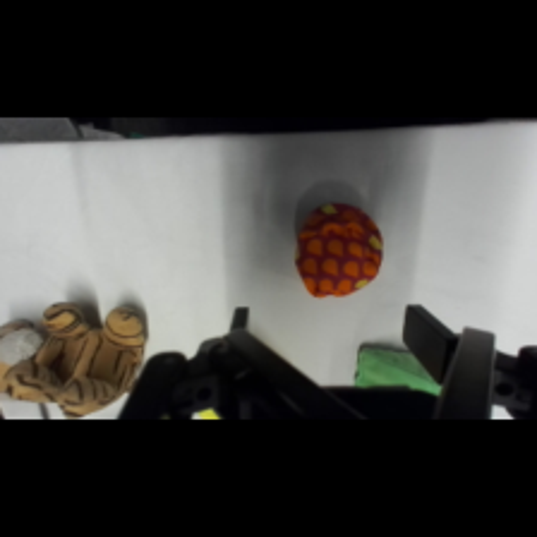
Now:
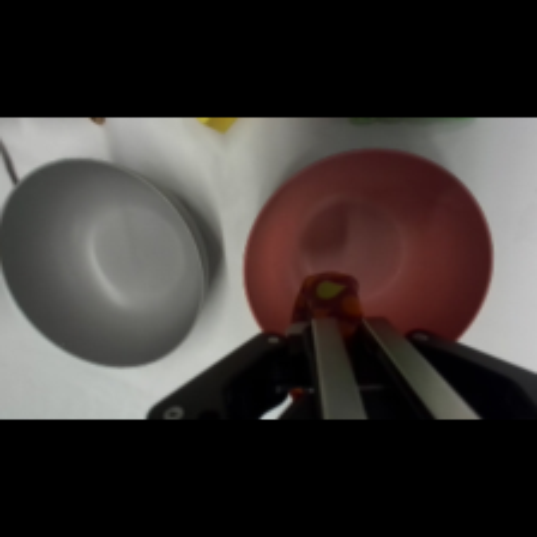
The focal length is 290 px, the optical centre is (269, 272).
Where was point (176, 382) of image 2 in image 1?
out of view
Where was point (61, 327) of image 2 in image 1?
out of view
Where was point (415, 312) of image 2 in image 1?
out of view
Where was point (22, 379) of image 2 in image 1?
out of view
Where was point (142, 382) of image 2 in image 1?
out of view
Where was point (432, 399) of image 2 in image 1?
on the gripper
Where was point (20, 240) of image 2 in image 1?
out of view
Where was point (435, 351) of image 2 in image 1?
on the gripper
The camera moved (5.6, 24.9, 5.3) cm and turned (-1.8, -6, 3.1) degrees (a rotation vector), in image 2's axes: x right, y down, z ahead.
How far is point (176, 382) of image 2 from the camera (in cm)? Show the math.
Same point in image 1: out of view, so can't triangulate
Estimated depth: about 32.7 cm
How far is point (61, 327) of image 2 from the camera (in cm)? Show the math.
Same point in image 1: out of view, so can't triangulate
Estimated depth: about 26.5 cm
